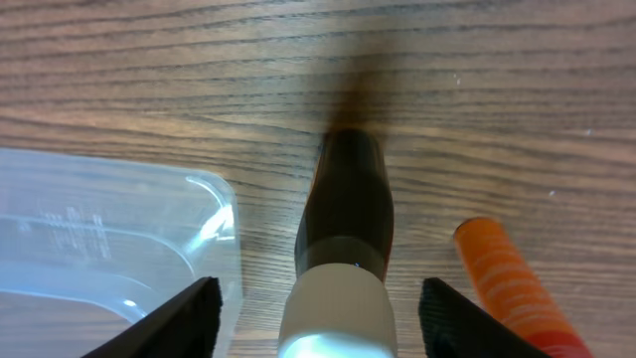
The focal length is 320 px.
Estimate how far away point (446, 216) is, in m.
0.183
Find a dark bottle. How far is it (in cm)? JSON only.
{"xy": [345, 232], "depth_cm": 9.9}
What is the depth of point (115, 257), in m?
0.224
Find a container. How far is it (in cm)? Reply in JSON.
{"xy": [117, 228], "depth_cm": 21.2}
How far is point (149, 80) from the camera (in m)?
0.166
